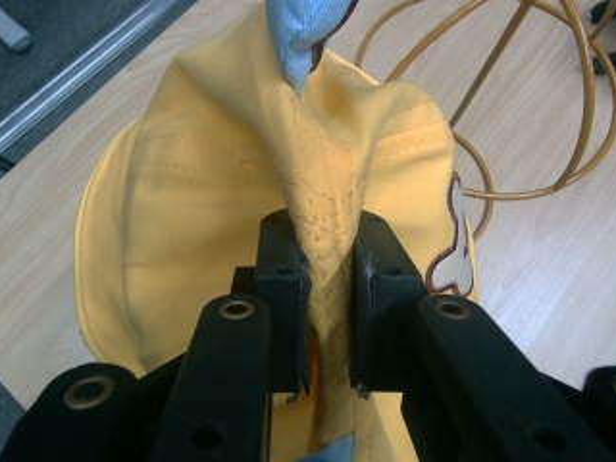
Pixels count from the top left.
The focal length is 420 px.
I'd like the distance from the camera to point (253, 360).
6.2 centimeters or so.
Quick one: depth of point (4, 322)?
It's about 38.3 centimeters away.
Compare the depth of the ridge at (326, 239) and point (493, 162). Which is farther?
Point (493, 162) is the farther one.
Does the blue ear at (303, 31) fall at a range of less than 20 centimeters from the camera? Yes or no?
Yes
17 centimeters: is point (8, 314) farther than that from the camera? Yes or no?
Yes
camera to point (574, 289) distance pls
I'd say 41.2 centimeters.
